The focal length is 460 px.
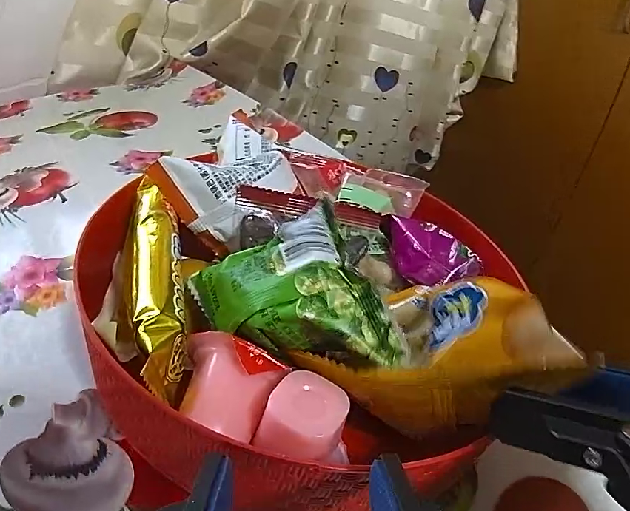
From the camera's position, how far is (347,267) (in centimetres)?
15.4

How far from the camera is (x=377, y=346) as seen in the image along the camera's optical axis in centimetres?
14.4

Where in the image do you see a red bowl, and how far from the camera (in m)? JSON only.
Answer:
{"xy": [299, 492], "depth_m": 0.127}

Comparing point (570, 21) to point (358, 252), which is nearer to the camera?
point (358, 252)

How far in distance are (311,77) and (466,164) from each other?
420mm

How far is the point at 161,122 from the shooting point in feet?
1.488

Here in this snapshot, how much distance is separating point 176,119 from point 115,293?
0.335 meters

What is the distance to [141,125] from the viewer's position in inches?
17.30

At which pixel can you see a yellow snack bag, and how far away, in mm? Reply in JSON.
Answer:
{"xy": [447, 367], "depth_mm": 138}

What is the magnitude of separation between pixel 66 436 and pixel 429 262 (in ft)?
0.625

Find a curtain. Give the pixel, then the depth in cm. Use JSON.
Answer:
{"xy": [336, 4], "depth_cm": 68.9}

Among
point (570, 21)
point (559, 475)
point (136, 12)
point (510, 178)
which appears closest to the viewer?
point (559, 475)

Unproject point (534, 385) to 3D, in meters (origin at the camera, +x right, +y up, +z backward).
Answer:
(0.072, -0.039, -0.131)

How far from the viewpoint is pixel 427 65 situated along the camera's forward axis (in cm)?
80.1

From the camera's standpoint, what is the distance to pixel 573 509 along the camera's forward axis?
17.4 centimetres

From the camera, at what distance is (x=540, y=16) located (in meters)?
0.752

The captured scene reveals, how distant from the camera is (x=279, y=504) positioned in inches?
5.26

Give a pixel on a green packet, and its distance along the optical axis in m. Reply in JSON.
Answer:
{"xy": [306, 300], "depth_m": 0.144}

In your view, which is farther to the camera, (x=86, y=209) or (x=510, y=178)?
(x=510, y=178)

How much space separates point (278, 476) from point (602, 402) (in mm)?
114

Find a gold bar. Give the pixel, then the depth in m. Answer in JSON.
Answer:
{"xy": [151, 293], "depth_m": 0.164}

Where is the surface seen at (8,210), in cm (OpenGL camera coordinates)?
(-22.2, 4.5, -28.1)
